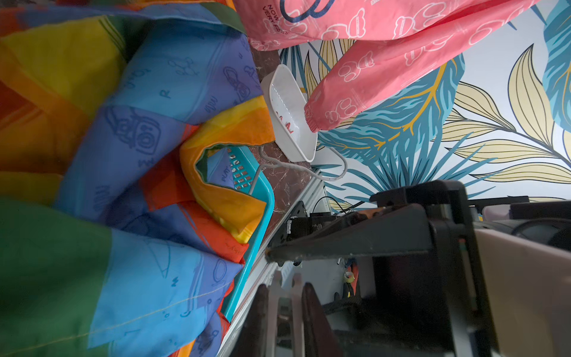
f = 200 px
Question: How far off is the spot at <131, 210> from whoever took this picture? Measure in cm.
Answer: That's 13.8 centimeters.

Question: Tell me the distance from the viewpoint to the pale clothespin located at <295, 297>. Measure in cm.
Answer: That's 8.2 centimeters.

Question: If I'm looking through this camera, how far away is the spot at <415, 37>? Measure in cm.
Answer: That's 31.7 centimeters.

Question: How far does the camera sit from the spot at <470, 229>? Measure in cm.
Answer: Roughly 9.9 centimeters from the viewpoint.

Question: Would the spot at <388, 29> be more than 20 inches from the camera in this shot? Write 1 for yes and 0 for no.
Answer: 0

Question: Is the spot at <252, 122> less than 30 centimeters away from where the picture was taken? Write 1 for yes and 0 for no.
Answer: 1

